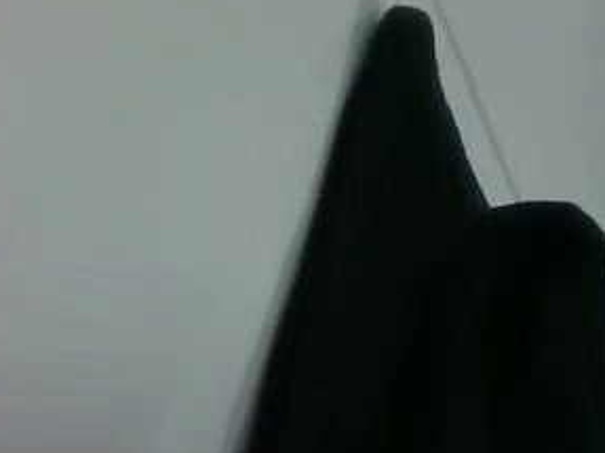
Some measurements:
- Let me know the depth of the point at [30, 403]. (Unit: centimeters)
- It's roughly 16.5 centimeters from the lens.
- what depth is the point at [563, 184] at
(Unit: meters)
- I'd say 0.475 meters.
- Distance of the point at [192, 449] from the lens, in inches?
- 7.8 inches.
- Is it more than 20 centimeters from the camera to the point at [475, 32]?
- Yep
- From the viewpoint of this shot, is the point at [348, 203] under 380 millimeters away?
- Yep
